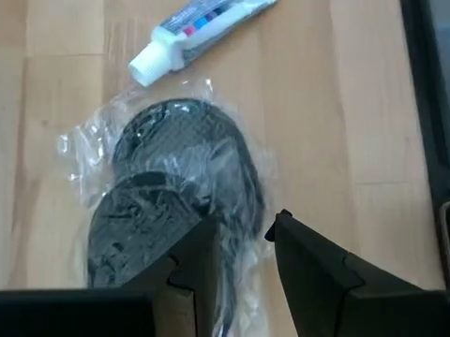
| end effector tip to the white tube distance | 110 millimetres |
